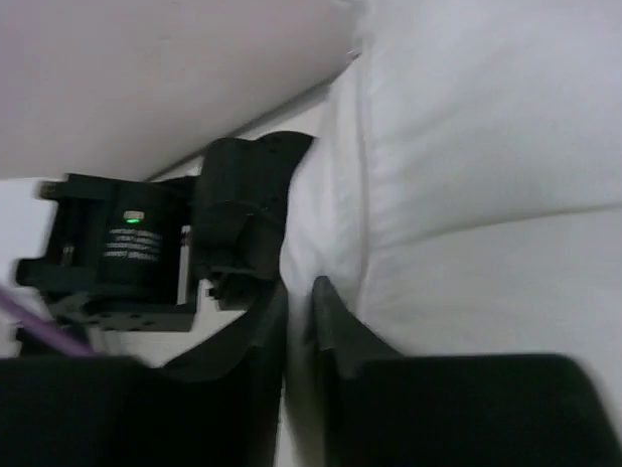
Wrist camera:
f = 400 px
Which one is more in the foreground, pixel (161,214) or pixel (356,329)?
Should be pixel (356,329).
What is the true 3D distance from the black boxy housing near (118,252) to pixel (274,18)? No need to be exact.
Estimated: 0.55 metres.
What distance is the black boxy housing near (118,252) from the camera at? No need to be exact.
0.20 metres.
